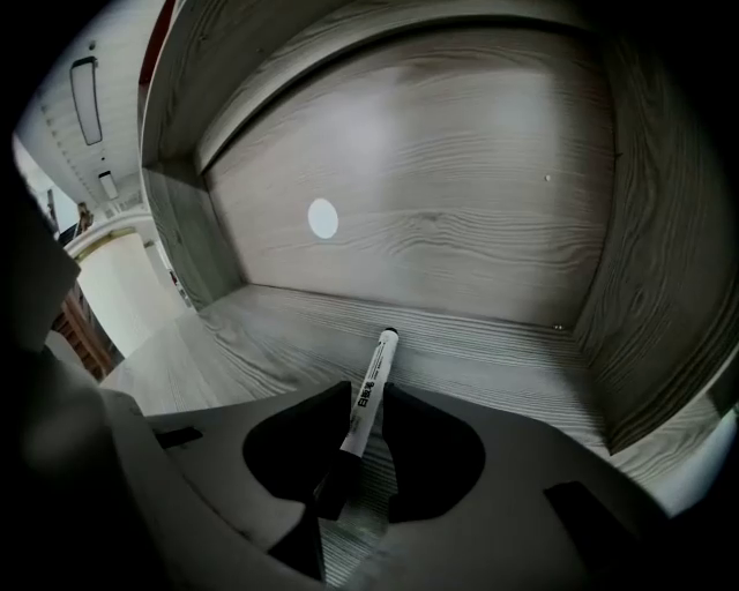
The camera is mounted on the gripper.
Operator: Find the white marker pen. Give the pixel, then the depth in centimetres.
Robot: (375, 368), 12.5 centimeters
